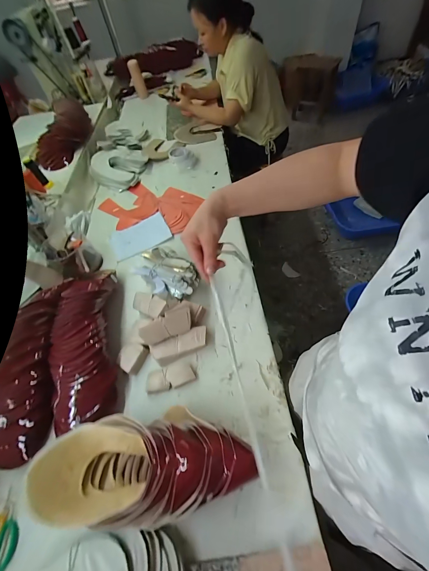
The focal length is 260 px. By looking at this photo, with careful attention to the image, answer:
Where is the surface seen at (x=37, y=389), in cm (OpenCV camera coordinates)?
(-41.6, 24.4, 60.0)

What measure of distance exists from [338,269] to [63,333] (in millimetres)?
1541

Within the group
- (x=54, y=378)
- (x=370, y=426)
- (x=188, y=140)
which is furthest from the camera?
(x=188, y=140)

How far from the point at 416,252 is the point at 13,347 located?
2.660 feet

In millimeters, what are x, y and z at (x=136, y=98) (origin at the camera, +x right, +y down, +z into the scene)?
(-514, -1236, 1685)

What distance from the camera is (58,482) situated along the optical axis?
44.8 cm

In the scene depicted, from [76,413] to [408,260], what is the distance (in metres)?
0.671

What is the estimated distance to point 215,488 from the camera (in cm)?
44.2

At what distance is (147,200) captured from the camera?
3.546ft

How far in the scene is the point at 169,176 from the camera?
117.1 cm

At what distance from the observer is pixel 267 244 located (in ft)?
5.932

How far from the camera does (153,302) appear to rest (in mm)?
724

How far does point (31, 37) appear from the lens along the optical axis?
4.507 feet

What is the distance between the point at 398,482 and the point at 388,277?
15.0cm

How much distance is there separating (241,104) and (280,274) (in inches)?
37.13

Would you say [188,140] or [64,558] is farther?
[188,140]

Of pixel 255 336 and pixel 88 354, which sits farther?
pixel 255 336

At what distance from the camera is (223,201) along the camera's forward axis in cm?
40.6

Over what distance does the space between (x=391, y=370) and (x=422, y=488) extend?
0.071 metres

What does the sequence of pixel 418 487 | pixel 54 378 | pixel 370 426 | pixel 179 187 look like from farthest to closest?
pixel 179 187
pixel 54 378
pixel 370 426
pixel 418 487

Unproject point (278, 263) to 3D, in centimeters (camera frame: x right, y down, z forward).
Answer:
(42.0, -14.4, 168.4)

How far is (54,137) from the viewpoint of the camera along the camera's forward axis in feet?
3.775
